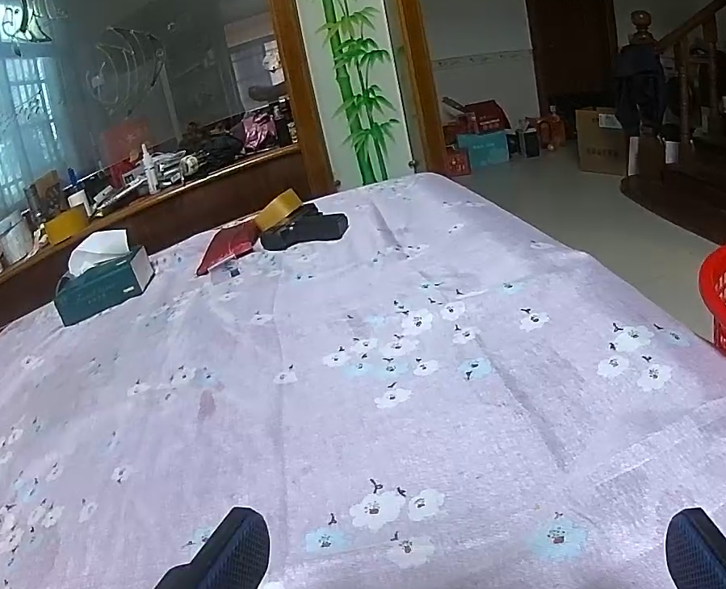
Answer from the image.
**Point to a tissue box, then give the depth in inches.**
(x=104, y=286), 25.3 inches

